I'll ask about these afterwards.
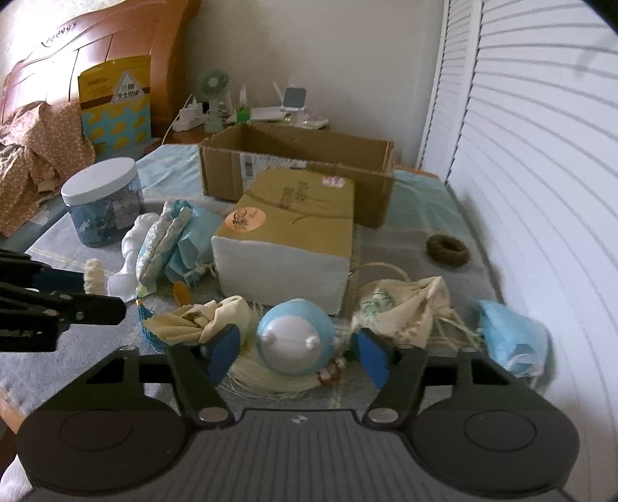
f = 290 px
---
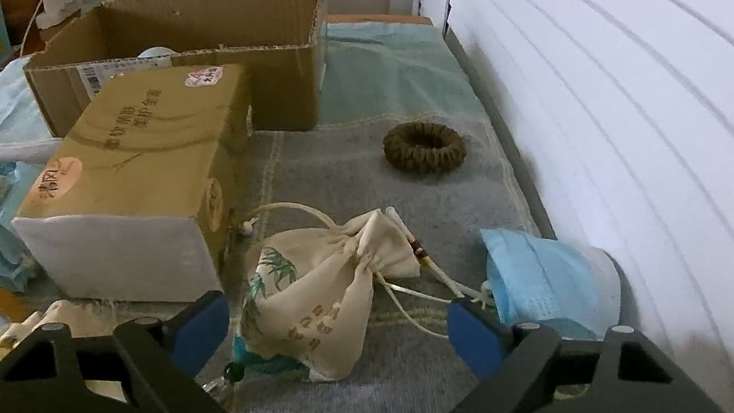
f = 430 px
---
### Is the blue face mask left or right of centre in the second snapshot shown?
Right

